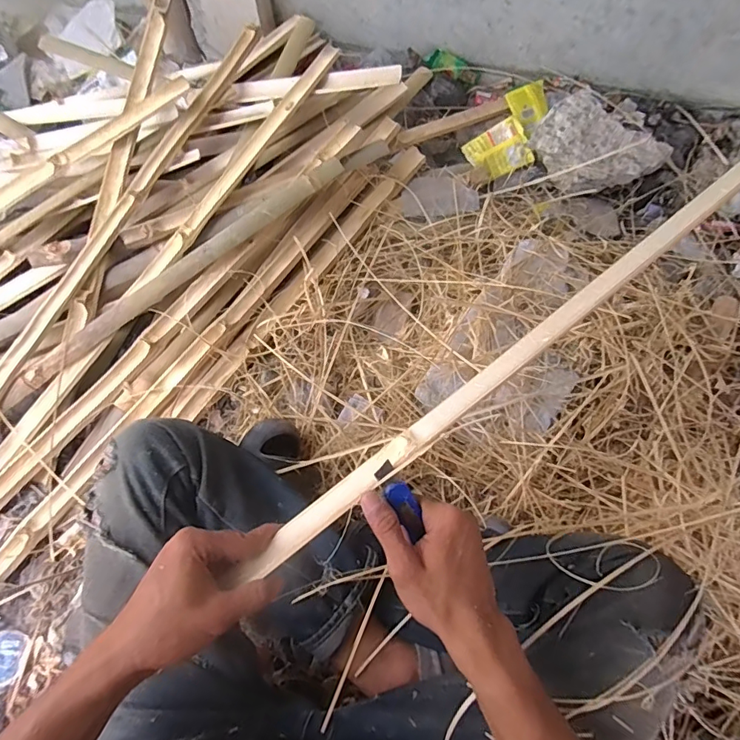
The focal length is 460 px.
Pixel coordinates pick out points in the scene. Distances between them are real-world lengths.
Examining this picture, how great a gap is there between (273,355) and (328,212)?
10.75 inches

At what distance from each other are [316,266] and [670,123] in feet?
2.536

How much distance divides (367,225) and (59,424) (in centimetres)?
61.8

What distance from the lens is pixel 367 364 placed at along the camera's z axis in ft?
2.437

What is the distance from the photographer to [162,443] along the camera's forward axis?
54.6cm

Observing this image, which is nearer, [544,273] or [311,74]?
[544,273]

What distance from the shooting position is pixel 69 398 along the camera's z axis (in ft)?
2.440

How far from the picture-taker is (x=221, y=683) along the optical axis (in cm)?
46.4

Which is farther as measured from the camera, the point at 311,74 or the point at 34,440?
the point at 311,74

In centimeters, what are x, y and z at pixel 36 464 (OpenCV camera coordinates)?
(-51.7, 14.7, 71.6)

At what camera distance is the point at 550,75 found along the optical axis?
954mm

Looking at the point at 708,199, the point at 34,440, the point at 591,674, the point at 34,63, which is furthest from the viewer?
the point at 34,63

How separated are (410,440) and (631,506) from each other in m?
0.391

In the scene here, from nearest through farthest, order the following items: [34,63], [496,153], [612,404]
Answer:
[612,404], [496,153], [34,63]

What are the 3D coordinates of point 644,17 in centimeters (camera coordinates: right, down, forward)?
(49.2, -63.2, 82.7)

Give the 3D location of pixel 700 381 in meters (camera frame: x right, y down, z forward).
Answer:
(0.479, 0.017, 0.667)

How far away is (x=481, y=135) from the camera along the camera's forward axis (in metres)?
0.936

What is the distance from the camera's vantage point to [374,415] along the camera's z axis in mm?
724

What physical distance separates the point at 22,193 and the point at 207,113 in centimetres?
34.9

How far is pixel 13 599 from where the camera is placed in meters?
0.680

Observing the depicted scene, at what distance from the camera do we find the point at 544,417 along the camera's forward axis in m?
0.679

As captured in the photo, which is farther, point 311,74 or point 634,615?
point 311,74

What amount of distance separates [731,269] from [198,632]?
38.88 inches
